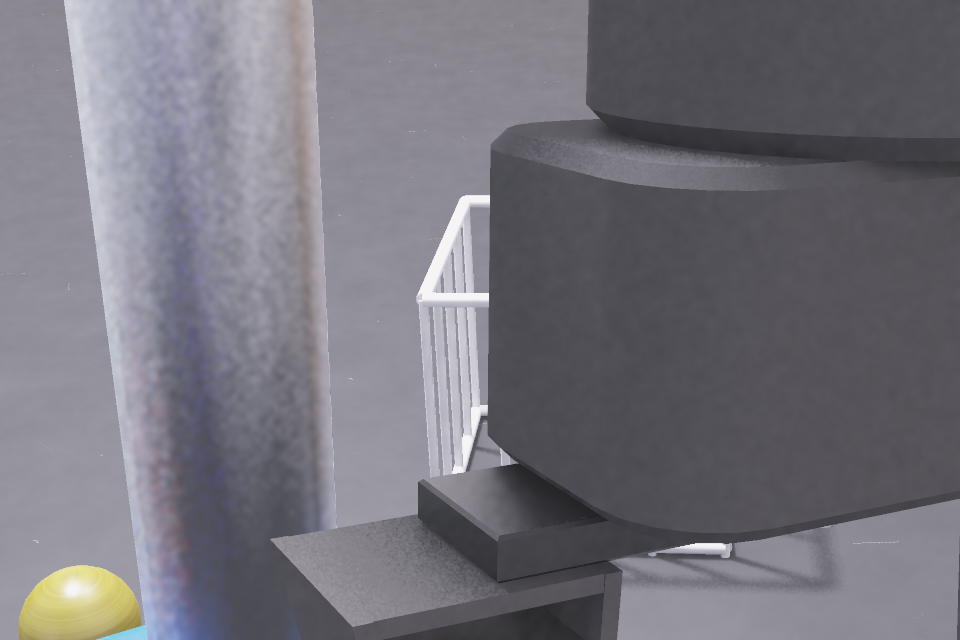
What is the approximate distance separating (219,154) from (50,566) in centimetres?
63.7

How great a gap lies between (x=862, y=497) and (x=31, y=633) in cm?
69.9

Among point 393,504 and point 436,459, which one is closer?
point 436,459

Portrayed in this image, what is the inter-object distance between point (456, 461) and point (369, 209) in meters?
0.63

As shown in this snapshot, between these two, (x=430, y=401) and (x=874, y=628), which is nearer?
(x=874, y=628)

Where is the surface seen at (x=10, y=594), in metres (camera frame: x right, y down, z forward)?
(-0.294, 0.172, 0.913)

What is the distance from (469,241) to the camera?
105.7 centimetres

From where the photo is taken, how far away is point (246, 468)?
1.391 ft

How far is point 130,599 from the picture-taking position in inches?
32.05

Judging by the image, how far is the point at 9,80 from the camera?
229.9 cm

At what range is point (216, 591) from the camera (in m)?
0.44

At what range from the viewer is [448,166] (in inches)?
68.59

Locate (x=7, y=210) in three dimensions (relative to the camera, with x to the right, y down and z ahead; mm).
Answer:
(-539, -125, 1662)

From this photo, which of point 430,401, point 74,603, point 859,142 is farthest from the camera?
point 430,401

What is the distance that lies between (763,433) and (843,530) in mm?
810

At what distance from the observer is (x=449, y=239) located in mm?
962

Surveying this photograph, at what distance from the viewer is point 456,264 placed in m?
1.01

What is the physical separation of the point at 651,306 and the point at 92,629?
0.69 meters

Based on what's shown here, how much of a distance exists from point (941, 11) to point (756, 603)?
747mm

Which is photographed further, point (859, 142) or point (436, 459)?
point (436, 459)

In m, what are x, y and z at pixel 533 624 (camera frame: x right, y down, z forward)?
(0.007, 0.038, 0.184)

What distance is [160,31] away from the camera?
359 millimetres

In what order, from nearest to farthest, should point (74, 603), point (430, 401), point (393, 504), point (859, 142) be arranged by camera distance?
point (859, 142) → point (74, 603) → point (430, 401) → point (393, 504)
